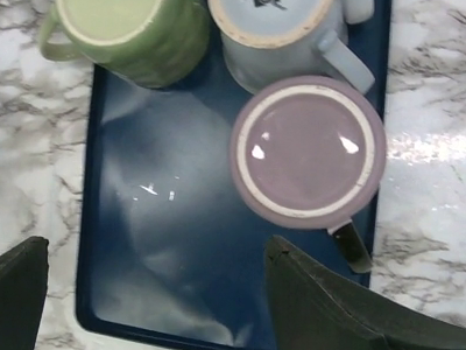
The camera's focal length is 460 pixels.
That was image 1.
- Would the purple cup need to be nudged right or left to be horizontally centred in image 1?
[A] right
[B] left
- [B] left
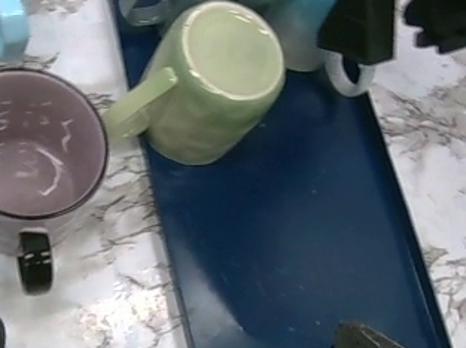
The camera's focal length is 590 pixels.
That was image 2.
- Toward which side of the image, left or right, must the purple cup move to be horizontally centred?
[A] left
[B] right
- [B] right
